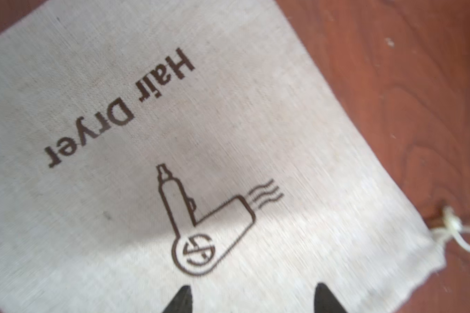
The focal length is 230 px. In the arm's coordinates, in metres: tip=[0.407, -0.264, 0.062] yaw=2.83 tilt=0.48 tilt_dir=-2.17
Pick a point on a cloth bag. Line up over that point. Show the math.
Cloth bag: pixel (143, 106)
Where the gripper would land: (245, 246)
Error right in the image ≈ -0.056 m
Error up in the image ≈ 0.076 m
Image right, in the arm's axes = (cos(yaw), sin(yaw)) = (cos(2.83), sin(2.83)) = (-0.952, 0.307)
Image up, in the arm's axes = (-sin(yaw), cos(yaw)) = (-0.307, -0.952)
Move = error right × image right + error up × image up = -0.056 × (-0.952, 0.307) + 0.076 × (-0.307, -0.952) = (0.030, -0.090) m
Target = tip + move = (0.407, -0.264) + (0.030, -0.090) = (0.437, -0.354) m
Length of the move = √(0.030² + (-0.090)²) = 0.095 m
Lined up to begin with (within 0.02 m)? 0.095 ≥ 0.02, so no
